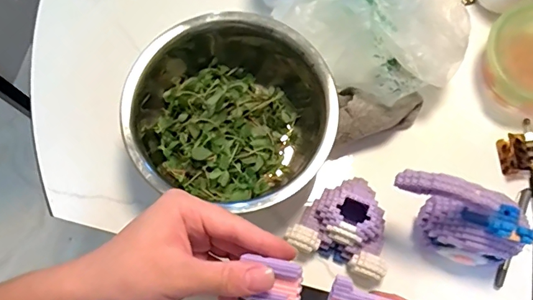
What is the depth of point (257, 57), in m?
0.520
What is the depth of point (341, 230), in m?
0.534
